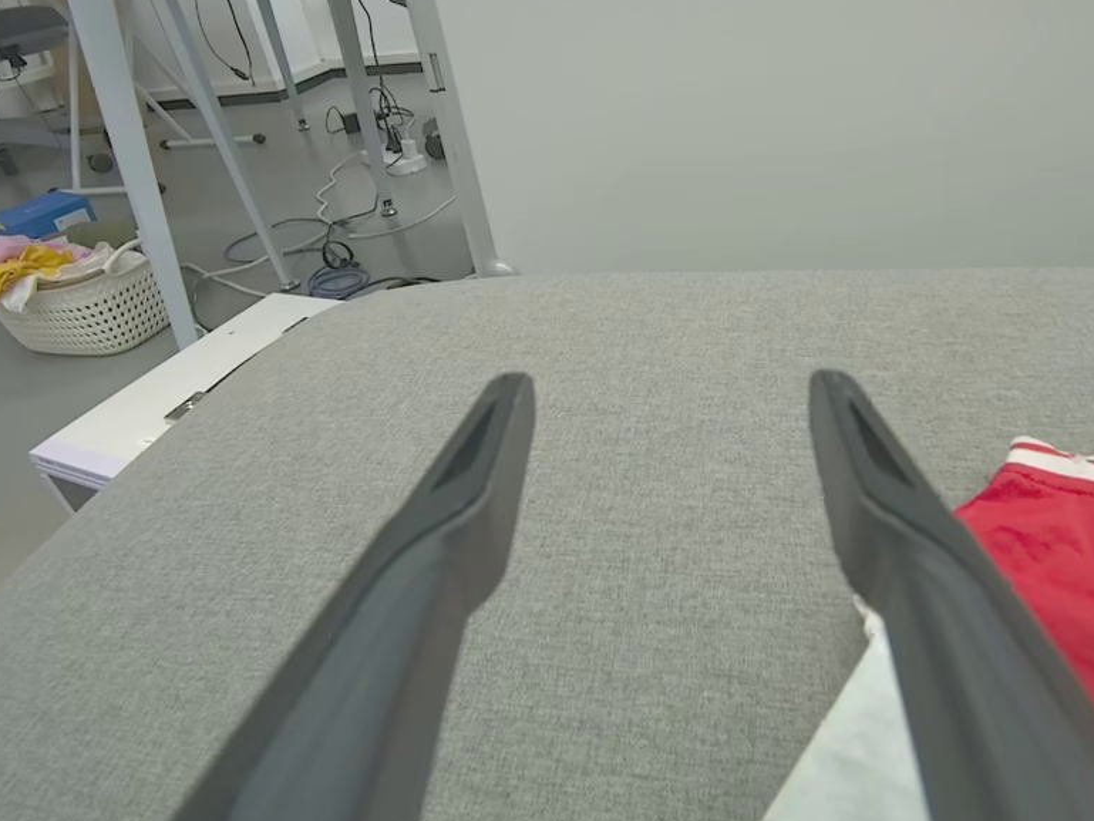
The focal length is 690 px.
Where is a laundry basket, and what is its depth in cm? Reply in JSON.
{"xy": [94, 316], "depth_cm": 111.5}
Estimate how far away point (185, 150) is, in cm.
235.8
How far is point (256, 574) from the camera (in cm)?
25.8
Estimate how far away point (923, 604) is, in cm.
6.9
